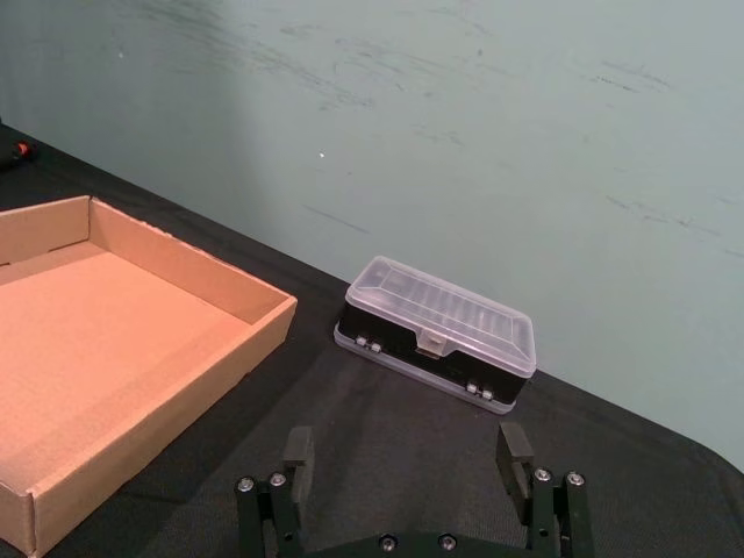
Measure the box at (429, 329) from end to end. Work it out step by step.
Actual size ≈ 15.1 cm
Endpoints: (347, 295), (532, 373)
Size in pixels = sqrt((532 - 347)^2 + (373 - 295)^2) = 201 px
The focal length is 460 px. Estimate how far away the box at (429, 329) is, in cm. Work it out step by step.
Distance from the camera = focal length * actual size / size in pixels = 460 * 15.1 / 201 = 34.6 cm
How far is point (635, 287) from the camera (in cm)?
62.0
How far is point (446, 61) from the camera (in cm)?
60.7
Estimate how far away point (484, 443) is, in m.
0.326
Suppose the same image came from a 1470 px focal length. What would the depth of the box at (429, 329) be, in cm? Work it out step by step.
Distance from the camera = focal length * actual size / size in pixels = 1470 * 15.1 / 201 = 110.4 cm
